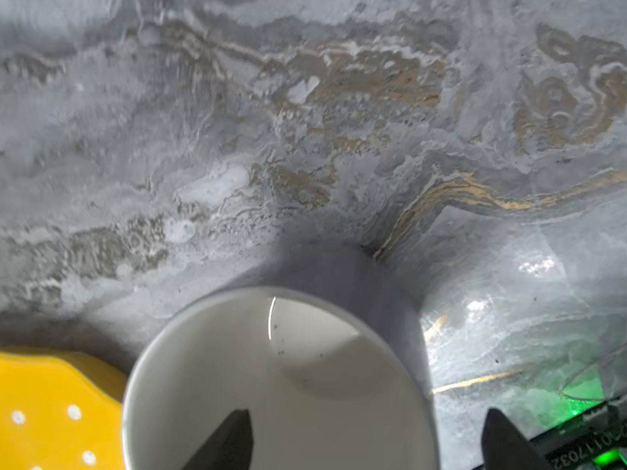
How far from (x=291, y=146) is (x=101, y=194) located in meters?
0.10

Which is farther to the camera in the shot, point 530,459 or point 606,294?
point 606,294

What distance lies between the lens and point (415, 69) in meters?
0.15

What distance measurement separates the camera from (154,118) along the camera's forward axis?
0.616 feet

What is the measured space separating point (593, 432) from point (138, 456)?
0.617 ft

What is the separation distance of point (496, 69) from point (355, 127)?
2.58 inches

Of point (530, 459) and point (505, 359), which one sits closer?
point (530, 459)

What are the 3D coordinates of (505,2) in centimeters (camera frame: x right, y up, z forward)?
(8.1, 9.2, 13.7)

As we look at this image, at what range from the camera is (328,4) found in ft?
0.52

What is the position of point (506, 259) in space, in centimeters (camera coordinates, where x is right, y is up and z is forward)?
(8.9, -1.0, 15.1)

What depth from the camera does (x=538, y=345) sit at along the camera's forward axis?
0.15 metres

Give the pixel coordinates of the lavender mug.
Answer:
(283, 402)

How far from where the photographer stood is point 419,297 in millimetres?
164

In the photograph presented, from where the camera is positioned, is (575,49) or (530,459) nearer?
(530,459)

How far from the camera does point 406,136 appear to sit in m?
0.16

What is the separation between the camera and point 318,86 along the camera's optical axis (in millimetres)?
163

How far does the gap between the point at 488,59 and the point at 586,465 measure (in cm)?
18.0

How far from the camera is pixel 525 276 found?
0.15m
